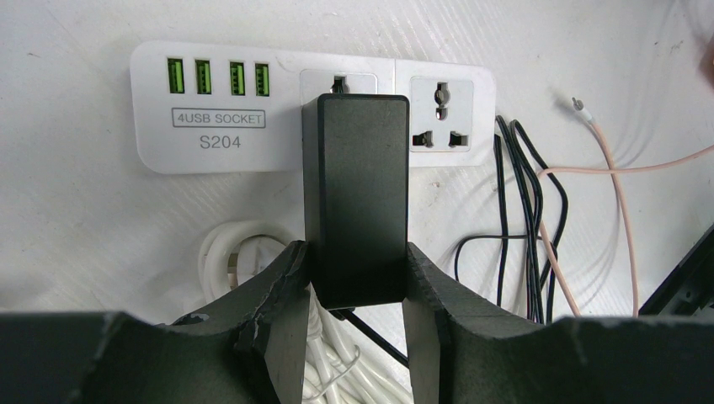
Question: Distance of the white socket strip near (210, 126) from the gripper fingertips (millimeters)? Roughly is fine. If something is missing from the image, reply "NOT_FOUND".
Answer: 83 mm

